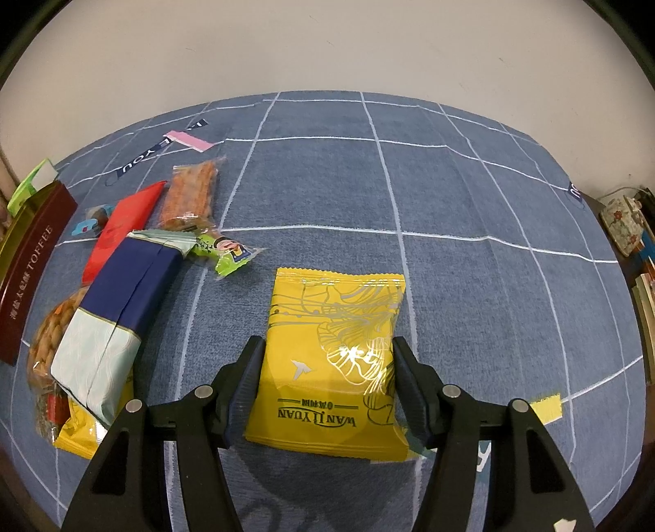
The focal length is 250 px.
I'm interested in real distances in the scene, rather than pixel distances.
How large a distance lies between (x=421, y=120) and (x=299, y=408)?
0.332m

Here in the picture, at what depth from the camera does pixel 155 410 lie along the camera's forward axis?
0.063m

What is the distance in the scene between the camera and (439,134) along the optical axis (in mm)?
244

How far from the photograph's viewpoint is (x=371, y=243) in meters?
0.157

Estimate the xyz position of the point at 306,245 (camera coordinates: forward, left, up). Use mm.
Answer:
(156, 12, 21)

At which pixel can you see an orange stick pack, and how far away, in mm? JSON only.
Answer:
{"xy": [190, 196], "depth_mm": 159}

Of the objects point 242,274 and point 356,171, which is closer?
point 242,274

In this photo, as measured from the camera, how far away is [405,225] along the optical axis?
6.54 inches

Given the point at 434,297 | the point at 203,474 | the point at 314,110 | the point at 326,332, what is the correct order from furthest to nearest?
the point at 314,110 → the point at 434,297 → the point at 326,332 → the point at 203,474

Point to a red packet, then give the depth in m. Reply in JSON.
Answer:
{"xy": [122, 225], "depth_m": 0.151}

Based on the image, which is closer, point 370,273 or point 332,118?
point 370,273

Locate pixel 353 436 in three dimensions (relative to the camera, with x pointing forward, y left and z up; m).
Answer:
(0.089, -0.011, -0.066)

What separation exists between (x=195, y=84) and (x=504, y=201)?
0.470 m

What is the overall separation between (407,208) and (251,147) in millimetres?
163

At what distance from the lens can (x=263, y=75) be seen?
0.286 m

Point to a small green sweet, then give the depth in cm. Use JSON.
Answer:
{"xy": [223, 252], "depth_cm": 12.7}

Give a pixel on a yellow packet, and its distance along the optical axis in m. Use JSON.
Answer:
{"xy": [331, 360], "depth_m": 0.102}

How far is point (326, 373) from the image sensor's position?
3.89 inches

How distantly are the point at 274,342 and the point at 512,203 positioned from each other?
0.240 m

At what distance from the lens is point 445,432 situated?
59 mm

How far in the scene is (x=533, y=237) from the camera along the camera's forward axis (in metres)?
0.166
